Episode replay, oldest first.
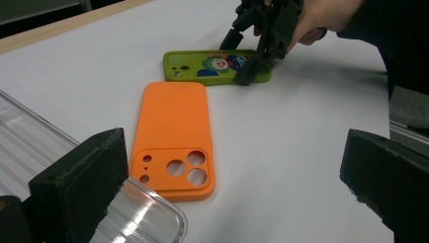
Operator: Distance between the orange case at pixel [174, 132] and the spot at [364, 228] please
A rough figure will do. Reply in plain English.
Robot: 0.19 m
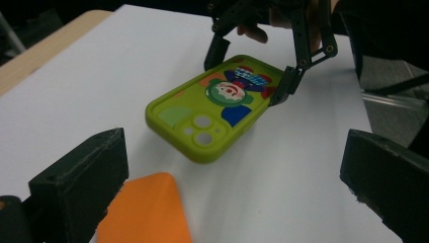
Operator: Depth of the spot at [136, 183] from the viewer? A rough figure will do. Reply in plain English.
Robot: The spot at [136, 183] sits about 0.22 m away.
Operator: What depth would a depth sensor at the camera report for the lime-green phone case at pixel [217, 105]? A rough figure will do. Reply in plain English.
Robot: It's 0.19 m away.
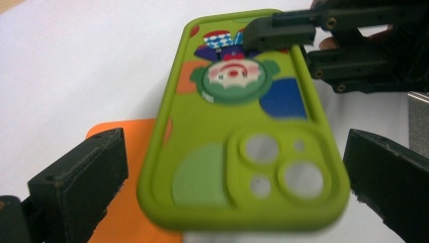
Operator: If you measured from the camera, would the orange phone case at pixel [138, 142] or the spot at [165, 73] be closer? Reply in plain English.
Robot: The orange phone case at pixel [138, 142] sits closer.
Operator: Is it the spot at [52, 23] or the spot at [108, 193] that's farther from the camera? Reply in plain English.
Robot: That's the spot at [52, 23].
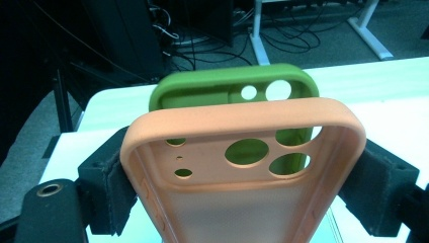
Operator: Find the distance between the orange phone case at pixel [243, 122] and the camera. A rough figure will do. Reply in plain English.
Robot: 0.06 m from the camera.
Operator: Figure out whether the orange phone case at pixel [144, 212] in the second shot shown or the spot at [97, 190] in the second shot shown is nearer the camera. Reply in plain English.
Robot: It's the spot at [97, 190] in the second shot shown.
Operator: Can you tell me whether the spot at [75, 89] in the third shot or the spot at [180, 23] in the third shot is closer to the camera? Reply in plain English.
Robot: The spot at [75, 89] in the third shot, I think.
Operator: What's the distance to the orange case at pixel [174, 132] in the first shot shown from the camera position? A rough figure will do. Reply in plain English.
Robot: 0.22 m from the camera.
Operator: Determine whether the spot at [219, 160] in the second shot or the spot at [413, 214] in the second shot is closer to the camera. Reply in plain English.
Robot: I'd say the spot at [413, 214] in the second shot.
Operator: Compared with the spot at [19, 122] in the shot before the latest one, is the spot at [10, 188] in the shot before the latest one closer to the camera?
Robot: Yes.
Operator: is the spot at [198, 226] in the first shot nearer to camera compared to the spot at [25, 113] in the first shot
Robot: Yes.
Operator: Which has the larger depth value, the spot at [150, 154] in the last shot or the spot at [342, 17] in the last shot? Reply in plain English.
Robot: The spot at [342, 17] in the last shot, I'd say.
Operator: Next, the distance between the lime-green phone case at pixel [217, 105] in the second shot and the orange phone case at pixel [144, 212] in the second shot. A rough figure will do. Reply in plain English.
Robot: Just about 0.12 m.
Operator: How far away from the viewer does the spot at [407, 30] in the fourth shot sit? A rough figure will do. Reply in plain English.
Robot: About 1.51 m from the camera.
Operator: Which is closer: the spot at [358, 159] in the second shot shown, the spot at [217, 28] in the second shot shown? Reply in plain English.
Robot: The spot at [358, 159] in the second shot shown, it seems.
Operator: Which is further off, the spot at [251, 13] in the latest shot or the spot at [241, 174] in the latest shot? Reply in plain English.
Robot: the spot at [251, 13] in the latest shot
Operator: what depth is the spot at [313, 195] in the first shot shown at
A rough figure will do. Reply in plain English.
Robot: Around 0.20 m.
